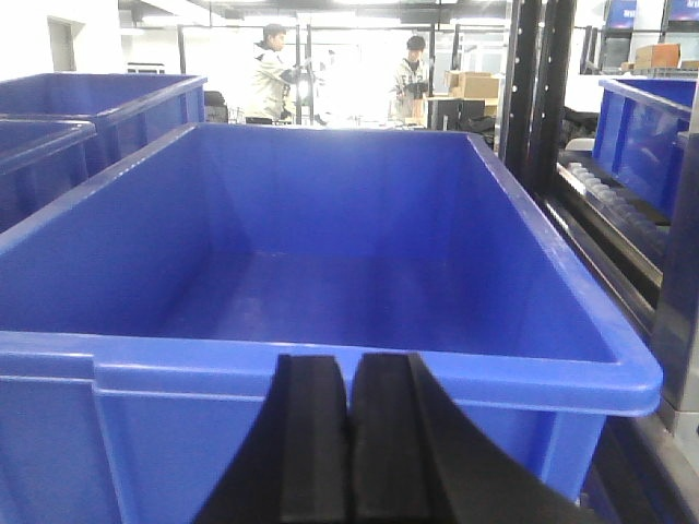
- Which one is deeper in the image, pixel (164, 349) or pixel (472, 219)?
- Pixel (472, 219)
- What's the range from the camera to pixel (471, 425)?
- Roughly 8.7 centimetres
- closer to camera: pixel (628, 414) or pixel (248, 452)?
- Pixel (248, 452)
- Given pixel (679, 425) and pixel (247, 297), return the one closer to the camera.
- Pixel (679, 425)
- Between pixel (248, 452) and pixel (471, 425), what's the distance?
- Roughly 3.5 centimetres
